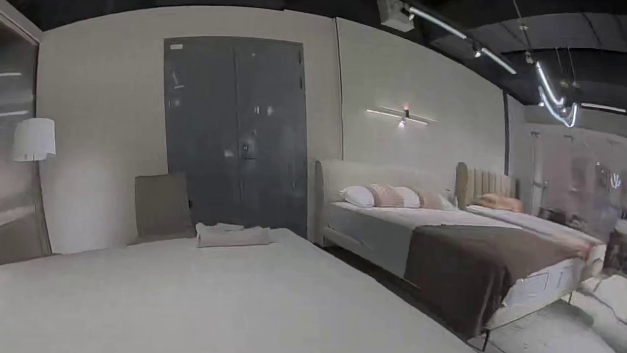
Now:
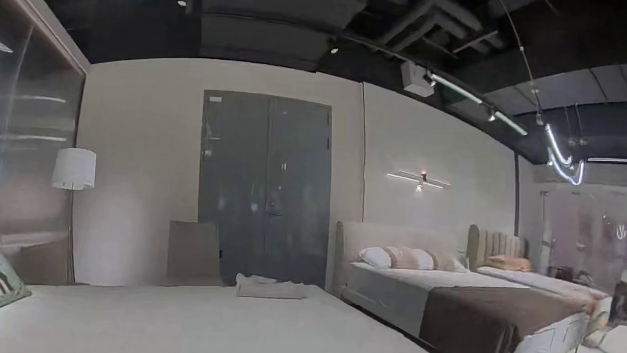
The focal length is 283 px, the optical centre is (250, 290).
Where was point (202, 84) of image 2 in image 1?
[161, 33]
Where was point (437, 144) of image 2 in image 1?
[419, 80]
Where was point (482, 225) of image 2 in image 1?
[470, 163]
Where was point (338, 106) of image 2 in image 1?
[309, 43]
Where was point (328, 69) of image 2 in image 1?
[297, 6]
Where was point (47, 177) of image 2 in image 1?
[7, 154]
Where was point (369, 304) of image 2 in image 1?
[353, 246]
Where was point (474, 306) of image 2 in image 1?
[462, 246]
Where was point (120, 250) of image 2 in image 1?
[92, 213]
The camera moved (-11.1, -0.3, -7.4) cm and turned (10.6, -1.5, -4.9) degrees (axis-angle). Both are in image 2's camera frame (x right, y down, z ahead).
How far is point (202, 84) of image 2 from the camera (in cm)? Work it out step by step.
In image 1: (161, 33)
Lens distortion: too large to triangulate
Depth ≈ 248.3 cm
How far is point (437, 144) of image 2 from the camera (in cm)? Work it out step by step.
In image 1: (419, 80)
Lens distortion: too large to triangulate
Depth ≈ 300.2 cm
